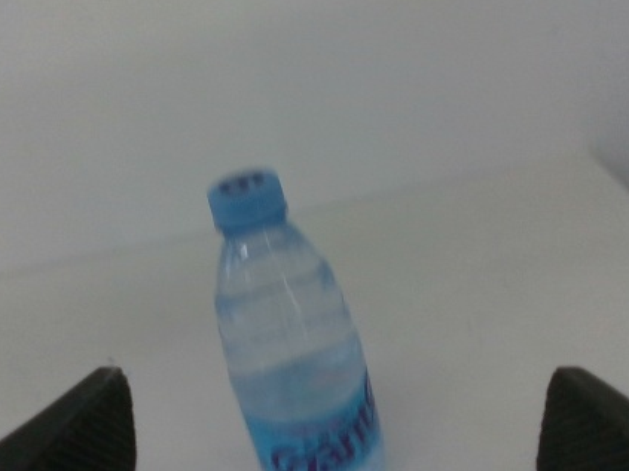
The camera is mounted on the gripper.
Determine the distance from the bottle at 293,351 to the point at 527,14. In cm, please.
42.1
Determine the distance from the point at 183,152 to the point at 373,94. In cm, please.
18.5
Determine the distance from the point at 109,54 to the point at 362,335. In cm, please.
33.7
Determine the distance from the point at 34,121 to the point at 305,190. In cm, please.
25.9
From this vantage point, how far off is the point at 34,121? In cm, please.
61.1
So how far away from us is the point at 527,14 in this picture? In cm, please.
58.2
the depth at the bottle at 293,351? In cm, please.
29.1
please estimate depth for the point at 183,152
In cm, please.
63.1
